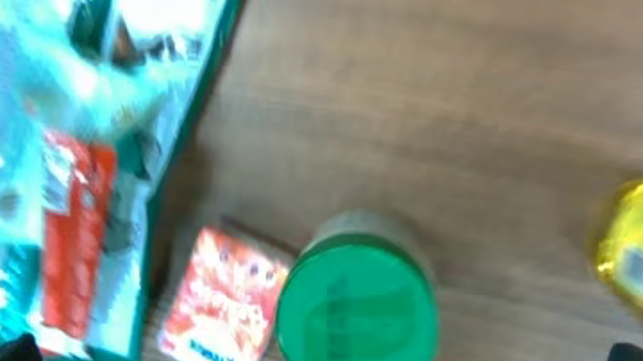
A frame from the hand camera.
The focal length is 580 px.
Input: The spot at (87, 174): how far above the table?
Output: 2.6 inches
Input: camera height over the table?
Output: 12.1 inches
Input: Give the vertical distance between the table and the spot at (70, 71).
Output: 1.8 inches
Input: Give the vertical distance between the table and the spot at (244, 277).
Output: 1.1 inches
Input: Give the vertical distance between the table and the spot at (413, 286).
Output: 3.3 inches
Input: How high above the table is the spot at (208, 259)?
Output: 1.1 inches
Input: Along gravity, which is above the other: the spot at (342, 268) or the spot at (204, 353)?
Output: the spot at (342, 268)
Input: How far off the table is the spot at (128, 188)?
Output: 0.8 inches
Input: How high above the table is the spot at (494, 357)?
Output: 0.0 inches
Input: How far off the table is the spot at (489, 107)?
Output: 0.0 inches
